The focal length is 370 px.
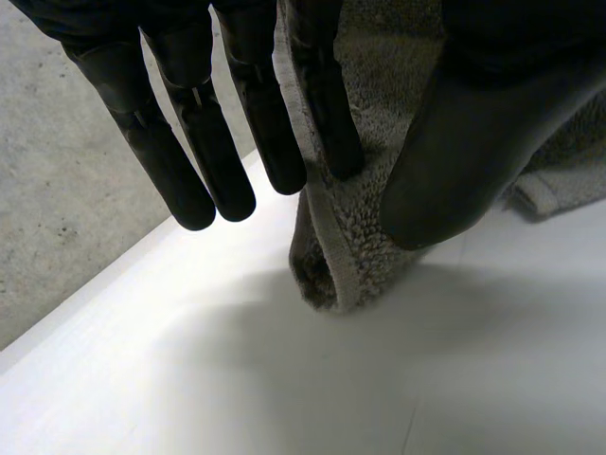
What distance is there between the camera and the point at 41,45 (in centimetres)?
54.0

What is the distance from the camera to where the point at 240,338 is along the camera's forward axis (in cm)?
20.2

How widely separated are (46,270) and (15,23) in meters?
0.353

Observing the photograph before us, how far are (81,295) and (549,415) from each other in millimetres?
501

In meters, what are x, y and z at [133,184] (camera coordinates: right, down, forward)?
(-0.277, -0.076, 0.604)

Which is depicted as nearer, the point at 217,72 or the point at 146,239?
the point at 146,239

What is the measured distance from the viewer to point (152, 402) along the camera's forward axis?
7.33 inches

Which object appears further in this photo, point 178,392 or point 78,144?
point 78,144

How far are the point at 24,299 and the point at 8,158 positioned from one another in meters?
0.186

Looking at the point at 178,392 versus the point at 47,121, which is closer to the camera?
the point at 178,392

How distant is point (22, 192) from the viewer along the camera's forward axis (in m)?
0.491

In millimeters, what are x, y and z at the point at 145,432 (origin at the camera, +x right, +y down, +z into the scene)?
(-73, 93, 170)

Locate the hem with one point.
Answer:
[327, 238]

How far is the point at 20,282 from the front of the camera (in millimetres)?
472

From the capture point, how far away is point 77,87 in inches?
22.24

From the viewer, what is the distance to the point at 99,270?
54.1 centimetres

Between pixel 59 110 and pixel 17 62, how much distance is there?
0.076 meters

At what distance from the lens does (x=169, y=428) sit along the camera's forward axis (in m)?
0.165
